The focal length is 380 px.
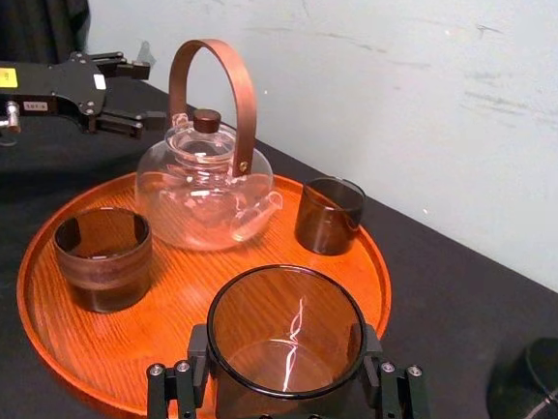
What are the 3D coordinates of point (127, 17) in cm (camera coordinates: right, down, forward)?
(-31.5, -39.7, 79.0)

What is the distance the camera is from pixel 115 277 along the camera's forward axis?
0.274 m

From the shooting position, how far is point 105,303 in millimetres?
286

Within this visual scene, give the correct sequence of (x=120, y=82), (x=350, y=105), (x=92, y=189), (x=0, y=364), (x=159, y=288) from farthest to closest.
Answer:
(x=120, y=82) → (x=350, y=105) → (x=92, y=189) → (x=159, y=288) → (x=0, y=364)

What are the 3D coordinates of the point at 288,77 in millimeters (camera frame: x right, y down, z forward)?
(14, -192, 564)

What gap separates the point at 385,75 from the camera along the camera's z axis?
46.6 centimetres

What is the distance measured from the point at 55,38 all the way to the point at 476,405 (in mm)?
1042

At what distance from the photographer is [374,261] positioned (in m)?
0.389

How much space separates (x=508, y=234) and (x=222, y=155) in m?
0.327

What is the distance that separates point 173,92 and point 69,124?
0.300 metres

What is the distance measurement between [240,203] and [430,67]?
0.266 metres

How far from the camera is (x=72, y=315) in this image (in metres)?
0.287

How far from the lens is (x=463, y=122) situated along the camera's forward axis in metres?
0.424

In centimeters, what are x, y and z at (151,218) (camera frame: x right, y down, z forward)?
(-12.0, 0.8, 35.3)

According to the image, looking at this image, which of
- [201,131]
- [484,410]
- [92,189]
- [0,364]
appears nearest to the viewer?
[0,364]

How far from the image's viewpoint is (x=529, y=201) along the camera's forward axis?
404mm

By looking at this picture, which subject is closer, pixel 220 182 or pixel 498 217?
pixel 220 182

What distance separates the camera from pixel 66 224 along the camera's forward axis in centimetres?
29.2

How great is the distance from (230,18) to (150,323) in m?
0.496

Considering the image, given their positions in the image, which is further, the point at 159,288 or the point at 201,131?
the point at 201,131

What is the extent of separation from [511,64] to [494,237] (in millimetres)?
185

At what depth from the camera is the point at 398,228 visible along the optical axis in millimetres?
465

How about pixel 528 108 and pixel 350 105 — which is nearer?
pixel 528 108
